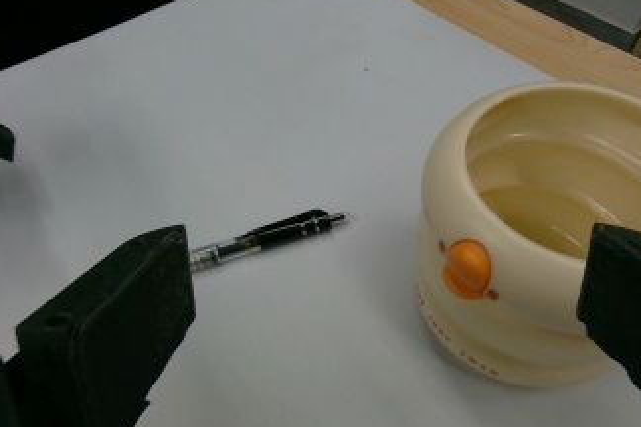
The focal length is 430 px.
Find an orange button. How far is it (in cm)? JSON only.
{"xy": [465, 273], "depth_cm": 13.7}
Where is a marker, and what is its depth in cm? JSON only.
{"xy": [315, 222], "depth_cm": 24.8}
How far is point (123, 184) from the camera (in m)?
0.289
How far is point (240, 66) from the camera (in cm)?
35.6
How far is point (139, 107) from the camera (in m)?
0.336
